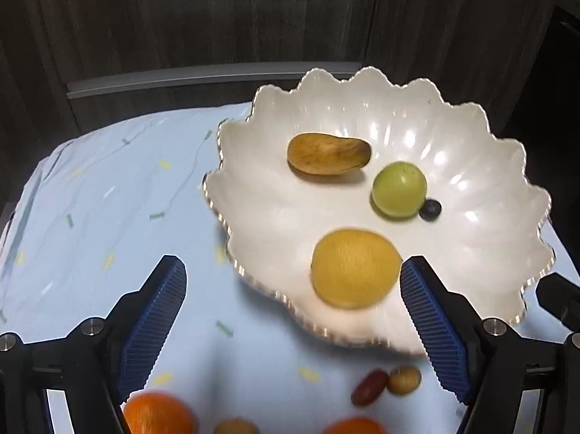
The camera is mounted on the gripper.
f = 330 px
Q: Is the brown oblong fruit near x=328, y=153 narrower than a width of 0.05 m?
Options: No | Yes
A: Yes
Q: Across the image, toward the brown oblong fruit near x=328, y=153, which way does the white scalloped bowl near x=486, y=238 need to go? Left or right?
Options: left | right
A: left
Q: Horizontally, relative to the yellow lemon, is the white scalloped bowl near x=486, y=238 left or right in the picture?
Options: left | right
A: right
